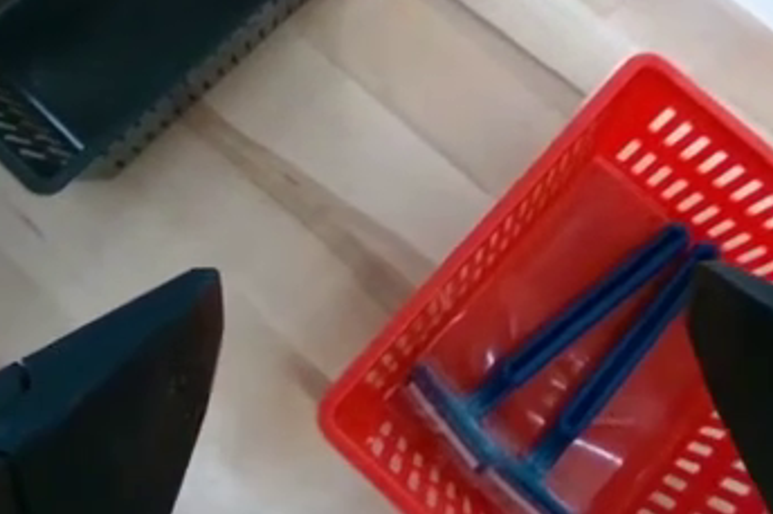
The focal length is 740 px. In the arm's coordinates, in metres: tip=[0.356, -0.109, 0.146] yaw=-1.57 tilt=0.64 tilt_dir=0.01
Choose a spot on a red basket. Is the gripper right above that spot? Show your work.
Red basket: pixel (673, 407)
Going straight down, the gripper lands at: (439, 358)
Error right in the image: about 0.081 m
Error up in the image: about -0.016 m
Image right, in the arm's axes = (cos(yaw), sin(yaw)) = (cos(-1.57), sin(-1.57)) = (0.001, -1.000)
Image up, in the arm's axes = (-sin(yaw), cos(yaw)) = (1.000, 0.001)
Move = error right * image right + error up * image up = 0.081 * (0.001, -1.000) + (-0.016) * (1.000, 0.001) = (-0.016, -0.081) m
New position = tip + move = (0.356, -0.109) + (-0.016, -0.081) = (0.340, -0.190) m
Length of the move = sqrt((-0.016)^2 + (-0.081)^2) = 0.083 m
Lined up (within 0.02 m)? 0.083 >= 0.02, so no
